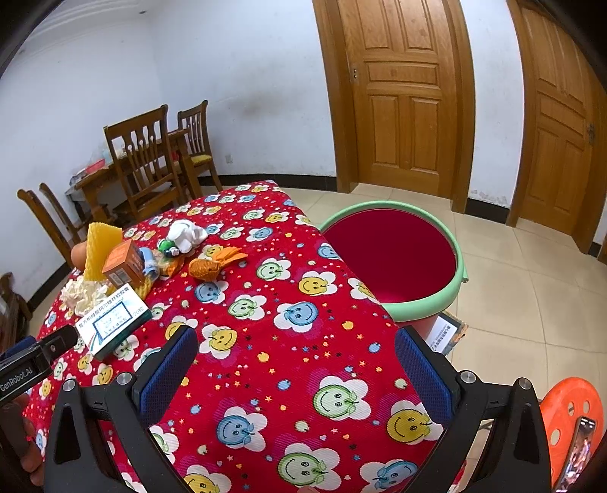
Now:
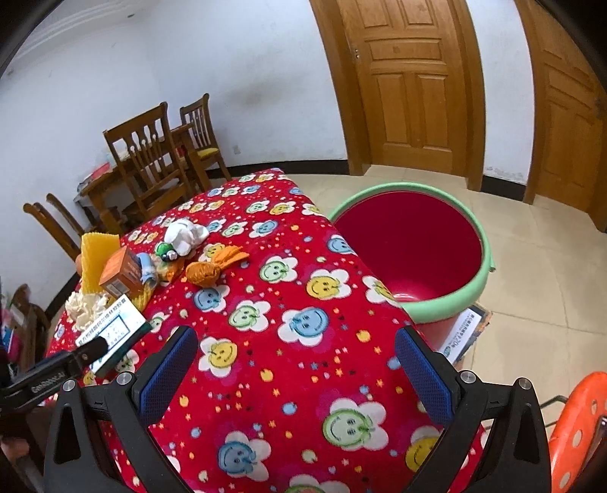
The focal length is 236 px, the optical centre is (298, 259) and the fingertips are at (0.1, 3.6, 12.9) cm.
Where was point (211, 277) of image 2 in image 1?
[214, 272]
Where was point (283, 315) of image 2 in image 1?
[278, 307]
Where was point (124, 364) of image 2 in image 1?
[123, 349]
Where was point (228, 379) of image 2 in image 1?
[228, 361]
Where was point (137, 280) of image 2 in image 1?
[140, 271]
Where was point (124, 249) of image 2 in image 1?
[128, 242]
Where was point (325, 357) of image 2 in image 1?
[315, 342]
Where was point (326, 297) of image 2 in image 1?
[316, 293]
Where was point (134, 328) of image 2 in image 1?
[136, 314]
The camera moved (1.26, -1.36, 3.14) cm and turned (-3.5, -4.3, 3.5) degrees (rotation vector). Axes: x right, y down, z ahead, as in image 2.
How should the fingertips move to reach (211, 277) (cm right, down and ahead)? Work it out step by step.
In image 1: (214, 272)
Lens distortion: small
Without the rotation = (214, 272) rotated by (3.5, 4.3, -3.5) degrees = (234, 262)
Disparity in x = 234 - 211 = 23 px
Pixels from centre = 234 - 298 = -64 px
Depth = (focal length · move right - pixels from centre · move ahead) / disparity = (236 · 1.26 - (-64) · 3.14) / 23 = (297.36 - (-200.96)) / 23 = 498.32 / 23 = 21.7 cm
Right of the camera ≈ -8.4 cm
Down from the camera ≈ 1.8 cm
Offset = (right, down, depth) - fingertips = (-8.4, 1.8, 21.7) - (0.1, 3.6, 12.9) = (-8.5, -1.8, 8.8) cm
Between the fingers? no
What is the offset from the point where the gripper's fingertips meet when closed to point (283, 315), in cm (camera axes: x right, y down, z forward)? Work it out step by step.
In image 1: (278, 307)
Lens distortion: small
Without the rotation = (278, 307) rotated by (3.5, 4.3, -3.5) degrees = (298, 293)
Disparity in y = 293 - 315 = -22 px
Pixels from centre = 293 - 259 = 34 px
Depth = (focal length · move down - pixels from centre · move ahead) / disparity = (236 · (-1.36) - 34 · 3.14) / (-22) = (-320.96 - 106.76) / (-22) = -427.72 / (-22) = 19.4 cm
Right of the camera = (x - centre x) · depth / focal length = (283 - 298) · 19.4 / 236 = -1.2 cm
Down from the camera = (y - centre y) · depth / focal length = (315 - 259) · 19.4 / 236 = 4.6 cm
Offset = (right, down, depth) - fingertips = (-1.2, 4.6, 19.4) - (0.1, 3.6, 12.9) = (-1.3, 1.0, 6.5) cm
Between the fingers? no
